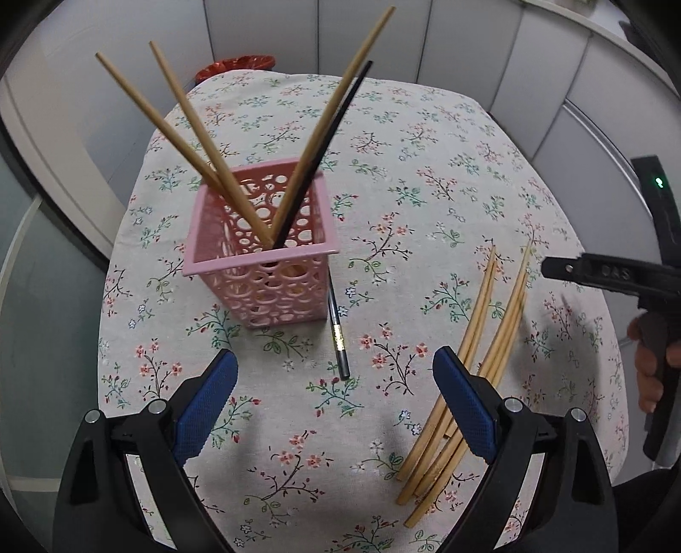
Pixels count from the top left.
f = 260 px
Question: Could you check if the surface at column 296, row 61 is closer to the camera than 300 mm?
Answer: No

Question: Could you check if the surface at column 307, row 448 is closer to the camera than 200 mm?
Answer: Yes

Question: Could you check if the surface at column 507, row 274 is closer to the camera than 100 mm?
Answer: No

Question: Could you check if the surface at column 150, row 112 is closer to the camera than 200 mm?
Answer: Yes

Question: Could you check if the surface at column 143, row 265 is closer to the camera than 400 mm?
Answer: Yes

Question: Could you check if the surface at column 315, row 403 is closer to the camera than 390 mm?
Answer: Yes

